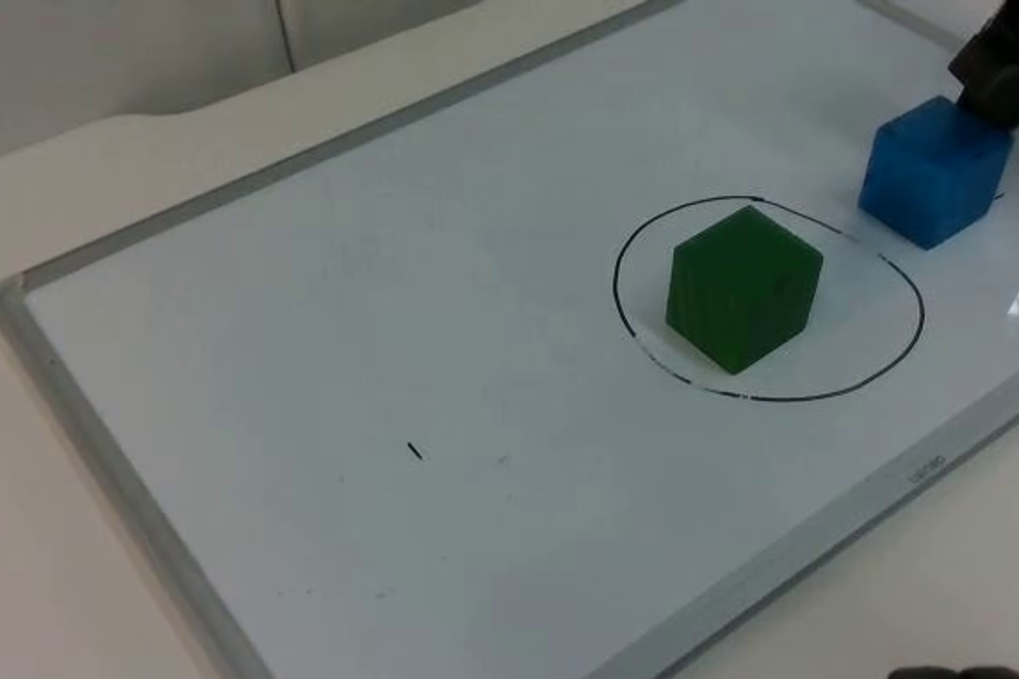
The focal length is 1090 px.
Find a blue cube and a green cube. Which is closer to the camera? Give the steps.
Blue cube: at (934, 170), depth ≈ 55.6 cm
Green cube: at (747, 287), depth ≈ 49.7 cm
Compare the depths: 49.7 < 55.6
Answer: green cube
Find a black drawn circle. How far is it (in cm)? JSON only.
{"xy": [759, 398], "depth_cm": 51.7}
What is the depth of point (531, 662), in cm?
42.9
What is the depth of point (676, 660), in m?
0.429
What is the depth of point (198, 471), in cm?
50.1
